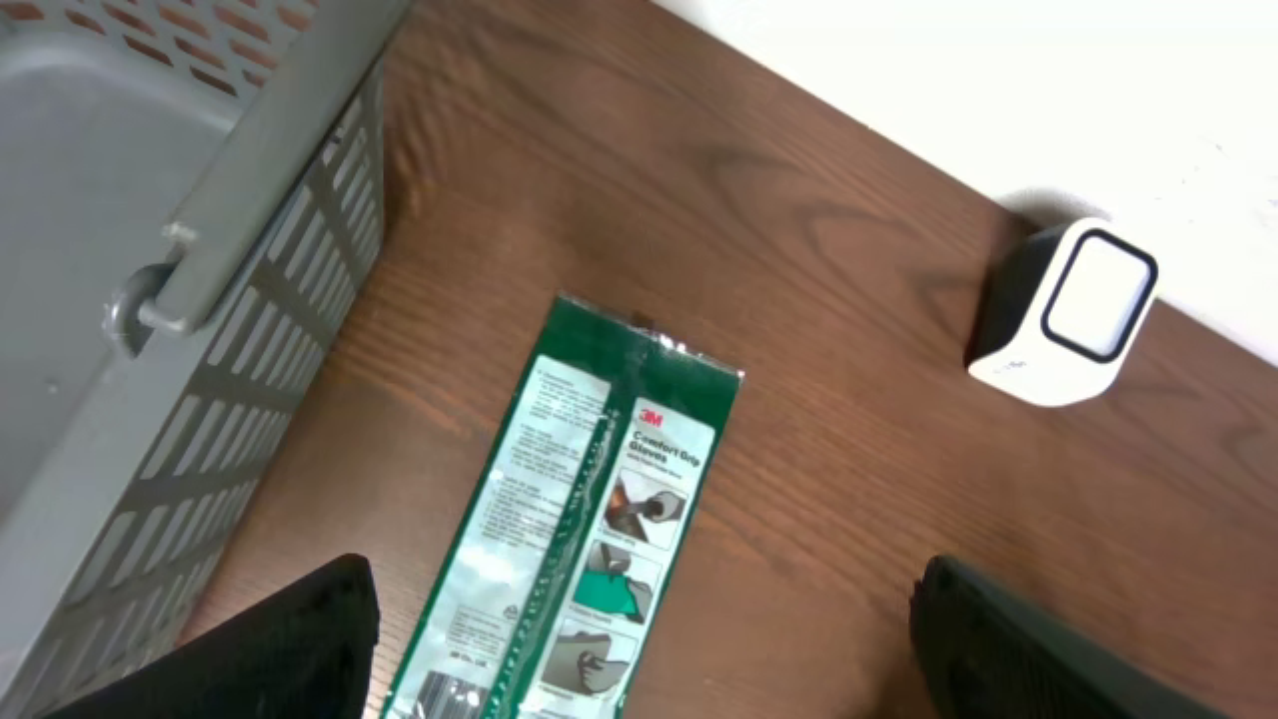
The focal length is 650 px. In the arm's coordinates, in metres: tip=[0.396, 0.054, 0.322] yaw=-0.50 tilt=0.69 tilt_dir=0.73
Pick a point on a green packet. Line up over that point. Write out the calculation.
Green packet: at (552, 582)
Where the gripper would land: (499, 509)
Offset right in the image ≈ 0.034 m
Offset up in the image ≈ -0.043 m
Image right, in the arm's axes = (cos(yaw), sin(yaw)) = (cos(-0.50), sin(-0.50)) = (0.878, -0.479)
Image up, in the arm's axes = (-sin(yaw), cos(yaw)) = (0.479, 0.878)
Move = offset right * image right + offset up * image up = 0.034 * (0.878, -0.479) + (-0.043) * (0.479, 0.878) = (0.009, -0.054) m
New position = tip + move = (0.396, 0.054) + (0.009, -0.054) = (0.405, 0.000) m
Length of the move = sqrt(0.009^2 + (-0.054)^2) = 0.055 m
Lined up already (within 0.02 m)? 0.055 >= 0.02, so no
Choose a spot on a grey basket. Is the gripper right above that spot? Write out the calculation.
Grey basket: at (130, 486)
Where the gripper would land: (499, 509)
Offset right in the image ≈ -0.103 m
Offset up in the image ≈ 0.013 m
Image right, in the arm's axes = (cos(yaw), sin(yaw)) = (cos(-0.50), sin(-0.50)) = (0.878, -0.479)
Image up, in the arm's axes = (-sin(yaw), cos(yaw)) = (0.479, 0.878)
Move = offset right * image right + offset up * image up = -0.103 * (0.878, -0.479) + 0.013 * (0.479, 0.878) = (-0.084, 0.061) m
New position = tip + move = (0.396, 0.054) + (-0.084, 0.061) = (0.312, 0.115) m
Length of the move = sqrt((-0.084)^2 + 0.061^2) = 0.104 m
Lined up (within 0.02 m)? 0.104 >= 0.02, so no
